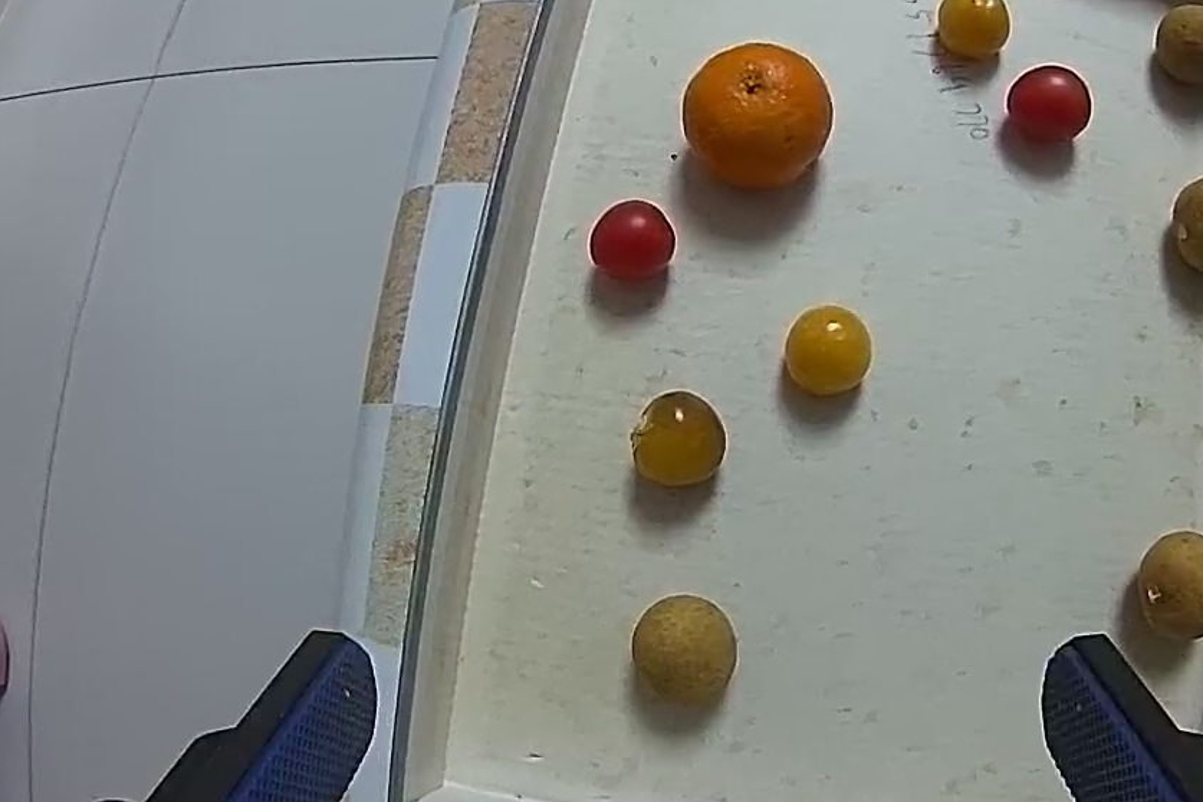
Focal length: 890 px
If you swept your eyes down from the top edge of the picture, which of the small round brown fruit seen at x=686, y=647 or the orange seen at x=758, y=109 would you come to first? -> the orange
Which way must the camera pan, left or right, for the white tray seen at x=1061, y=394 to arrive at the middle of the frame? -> right
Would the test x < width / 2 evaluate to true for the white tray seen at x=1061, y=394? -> no
